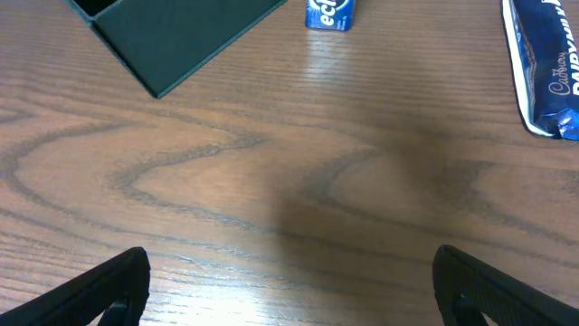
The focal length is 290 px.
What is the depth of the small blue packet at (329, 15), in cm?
22.8
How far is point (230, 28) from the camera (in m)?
0.239
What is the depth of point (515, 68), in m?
0.221
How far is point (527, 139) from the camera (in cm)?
20.4
